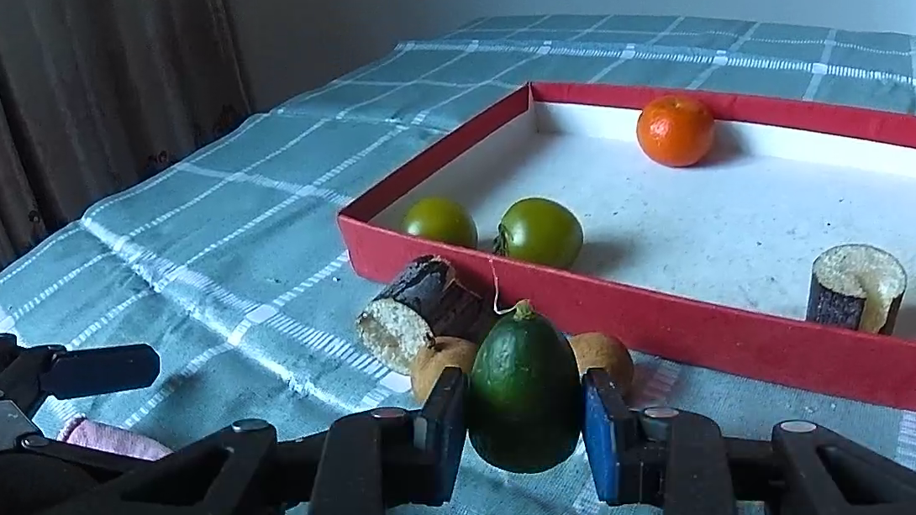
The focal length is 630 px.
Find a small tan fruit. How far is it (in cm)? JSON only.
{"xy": [447, 349], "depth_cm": 20.7}
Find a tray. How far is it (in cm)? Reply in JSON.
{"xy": [690, 266], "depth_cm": 26.7}
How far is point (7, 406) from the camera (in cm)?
13.9
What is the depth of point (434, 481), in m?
0.095
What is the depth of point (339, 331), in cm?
26.2
